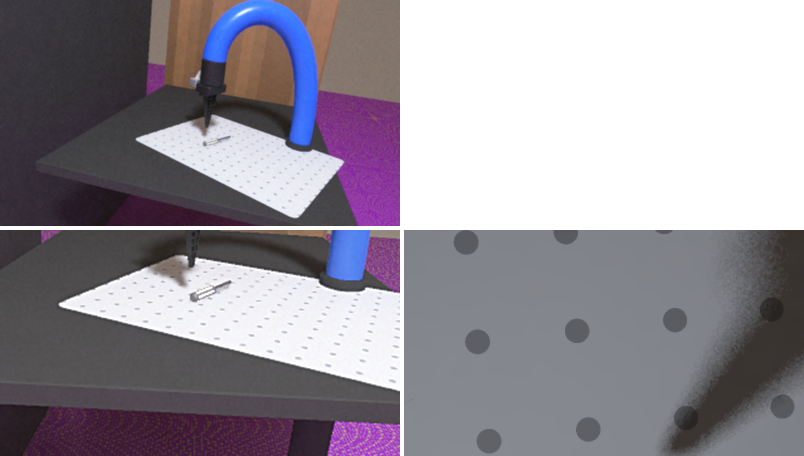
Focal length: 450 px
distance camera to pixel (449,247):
17 centimetres
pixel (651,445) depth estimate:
17 centimetres
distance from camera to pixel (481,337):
17 centimetres
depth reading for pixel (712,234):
17 centimetres
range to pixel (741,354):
17 centimetres
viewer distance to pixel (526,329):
17 centimetres
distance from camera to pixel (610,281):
17 centimetres
